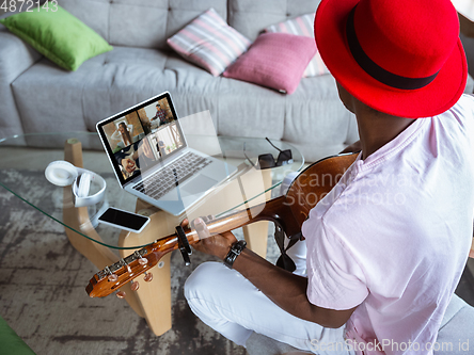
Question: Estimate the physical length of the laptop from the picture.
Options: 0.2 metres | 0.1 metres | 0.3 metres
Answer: 0.3 metres

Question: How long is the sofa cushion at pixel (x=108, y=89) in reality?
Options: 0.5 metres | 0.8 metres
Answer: 0.8 metres

